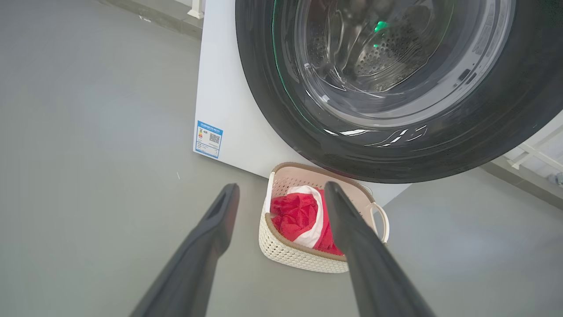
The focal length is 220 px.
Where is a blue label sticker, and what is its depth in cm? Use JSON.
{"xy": [208, 133], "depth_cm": 55.9}
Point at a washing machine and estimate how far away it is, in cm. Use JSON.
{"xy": [385, 90], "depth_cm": 44.7}
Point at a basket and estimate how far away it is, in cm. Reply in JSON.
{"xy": [292, 174], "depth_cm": 55.7}
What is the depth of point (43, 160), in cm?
46.4
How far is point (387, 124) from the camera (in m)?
0.430
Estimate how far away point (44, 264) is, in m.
0.349
